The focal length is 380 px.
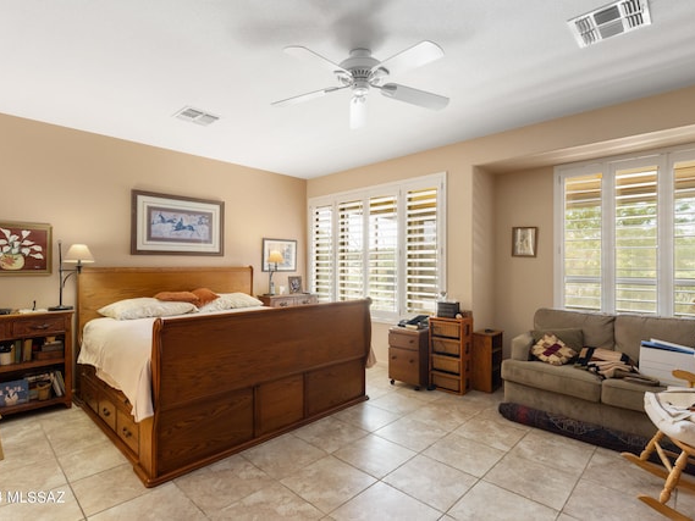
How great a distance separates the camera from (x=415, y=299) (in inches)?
186

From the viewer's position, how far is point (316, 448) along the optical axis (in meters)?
2.78

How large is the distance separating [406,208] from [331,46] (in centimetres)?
258

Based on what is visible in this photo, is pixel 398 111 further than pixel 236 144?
No

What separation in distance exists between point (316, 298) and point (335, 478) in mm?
3386

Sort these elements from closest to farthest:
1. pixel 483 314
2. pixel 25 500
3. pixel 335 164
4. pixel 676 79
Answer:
1. pixel 25 500
2. pixel 676 79
3. pixel 483 314
4. pixel 335 164

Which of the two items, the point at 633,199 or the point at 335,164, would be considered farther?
the point at 335,164

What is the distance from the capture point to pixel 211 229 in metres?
4.98

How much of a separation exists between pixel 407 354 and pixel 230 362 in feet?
6.79

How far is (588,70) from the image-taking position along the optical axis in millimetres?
2690

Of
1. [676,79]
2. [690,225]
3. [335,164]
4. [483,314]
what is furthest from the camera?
[335,164]

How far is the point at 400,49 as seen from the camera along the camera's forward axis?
2.45m

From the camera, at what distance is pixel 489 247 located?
4.48 metres

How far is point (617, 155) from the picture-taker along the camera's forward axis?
369 centimetres

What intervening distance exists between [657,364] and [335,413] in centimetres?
258

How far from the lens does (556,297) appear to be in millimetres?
4101

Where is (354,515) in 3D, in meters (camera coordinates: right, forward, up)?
(0.04, 2.04, -1.36)

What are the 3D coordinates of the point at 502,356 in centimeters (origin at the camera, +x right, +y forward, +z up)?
(178, 438, -111)

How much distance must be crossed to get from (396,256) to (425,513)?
317 centimetres

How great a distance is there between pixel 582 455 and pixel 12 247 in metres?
5.04

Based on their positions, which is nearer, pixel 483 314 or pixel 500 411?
pixel 500 411

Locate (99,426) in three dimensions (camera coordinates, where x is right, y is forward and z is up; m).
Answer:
(-2.03, 3.14, -1.36)

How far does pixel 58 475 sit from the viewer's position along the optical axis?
2.43 meters
